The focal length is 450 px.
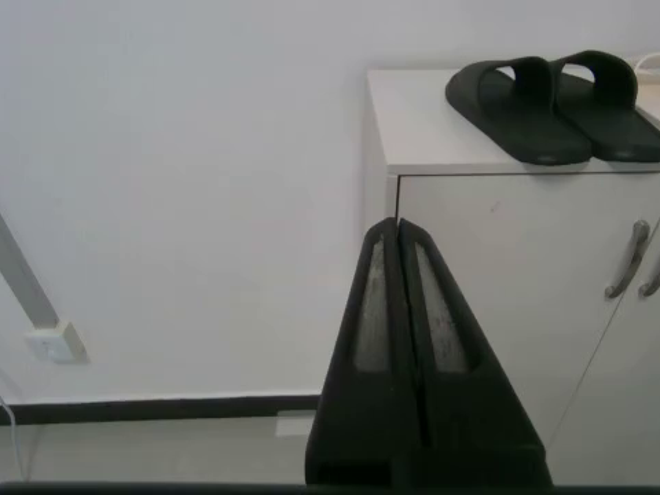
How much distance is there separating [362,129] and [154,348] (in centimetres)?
53.1

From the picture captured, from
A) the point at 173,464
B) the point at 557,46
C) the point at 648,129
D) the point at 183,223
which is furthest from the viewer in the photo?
the point at 173,464

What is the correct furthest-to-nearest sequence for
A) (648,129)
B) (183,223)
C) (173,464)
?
(173,464) > (183,223) > (648,129)

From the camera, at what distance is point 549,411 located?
528 mm

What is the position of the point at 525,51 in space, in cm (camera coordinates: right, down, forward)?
(23.9, -24.0, 53.2)

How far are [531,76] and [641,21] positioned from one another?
10.25 inches

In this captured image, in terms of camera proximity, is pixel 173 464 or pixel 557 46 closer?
pixel 557 46

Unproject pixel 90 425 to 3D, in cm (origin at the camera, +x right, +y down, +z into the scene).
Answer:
(-47.4, 35.3, 90.4)

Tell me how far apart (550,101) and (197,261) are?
0.527 meters

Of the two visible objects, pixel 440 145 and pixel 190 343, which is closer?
pixel 440 145

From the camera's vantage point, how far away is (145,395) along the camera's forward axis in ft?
2.874

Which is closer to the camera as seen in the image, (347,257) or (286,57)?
(286,57)

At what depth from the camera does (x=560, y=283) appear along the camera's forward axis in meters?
0.397

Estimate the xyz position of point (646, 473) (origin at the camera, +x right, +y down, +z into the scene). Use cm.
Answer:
(48.2, 34.5, 63.8)

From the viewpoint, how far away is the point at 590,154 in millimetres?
320

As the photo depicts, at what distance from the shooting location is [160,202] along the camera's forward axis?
0.634 meters

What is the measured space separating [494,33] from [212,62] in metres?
0.335

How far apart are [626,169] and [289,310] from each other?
54.2cm

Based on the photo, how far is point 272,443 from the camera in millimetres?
872

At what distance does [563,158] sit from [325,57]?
1.057 ft

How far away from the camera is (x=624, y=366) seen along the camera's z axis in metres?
0.477

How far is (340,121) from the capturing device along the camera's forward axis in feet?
1.874

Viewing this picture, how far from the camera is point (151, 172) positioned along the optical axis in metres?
0.609
